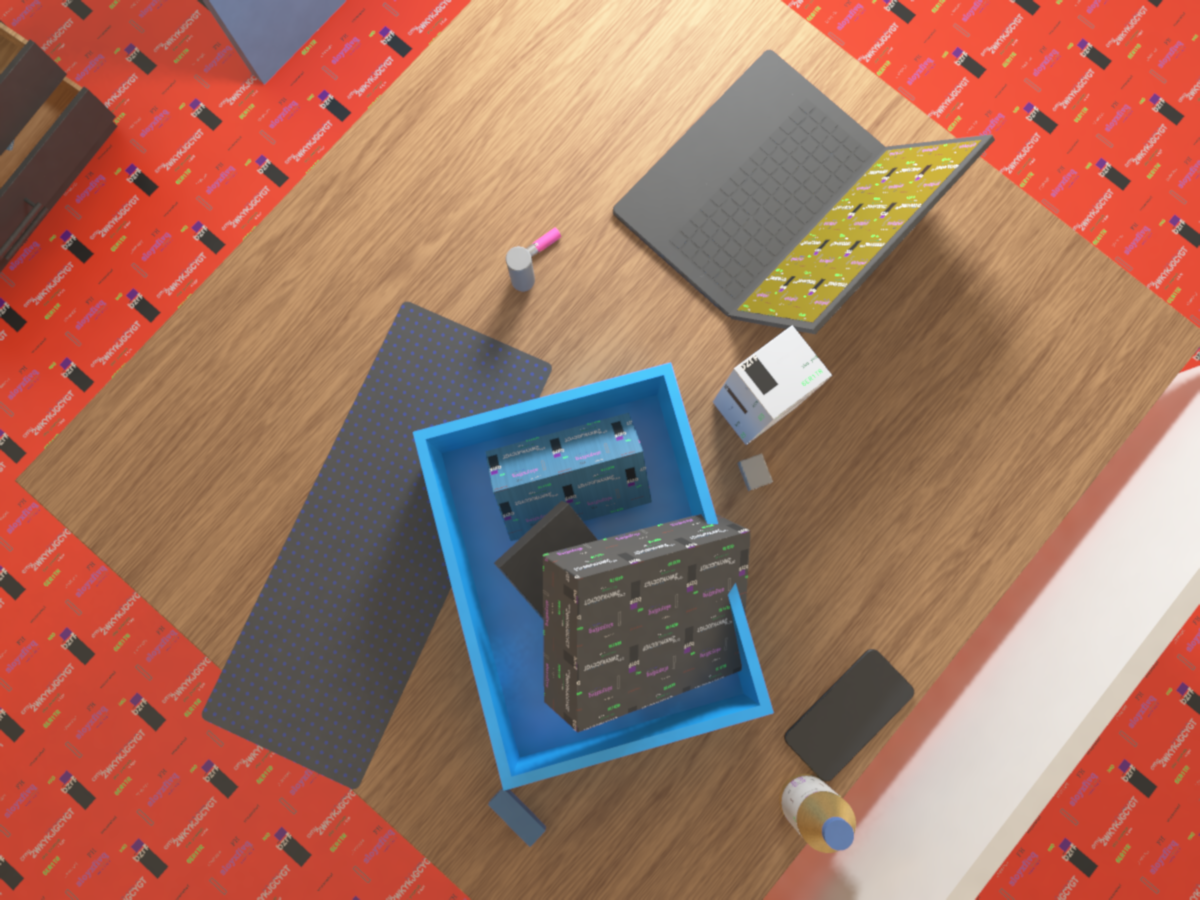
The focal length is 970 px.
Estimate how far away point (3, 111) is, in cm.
180.5
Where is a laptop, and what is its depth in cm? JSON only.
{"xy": [786, 199], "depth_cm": 124.1}
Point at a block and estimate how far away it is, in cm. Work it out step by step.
Location: (517, 816)
Opposite edges: (496, 794), (538, 837)
Apparent size = sqrt((538 - 496)**2 + (837 - 794)**2) = 60 px
Actual size ~ 6.9 cm
Distance from the camera = focal length * actual size / apparent size = 970 * 6.9 / 60 = 111.5 cm
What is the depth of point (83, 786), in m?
1.941
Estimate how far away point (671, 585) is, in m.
1.013
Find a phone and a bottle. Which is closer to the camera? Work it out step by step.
Phone: pixel (849, 715), depth ~ 115.7 cm
Bottle: pixel (818, 813), depth ~ 102.1 cm
Depths: 102.1 < 115.7
Closer: bottle
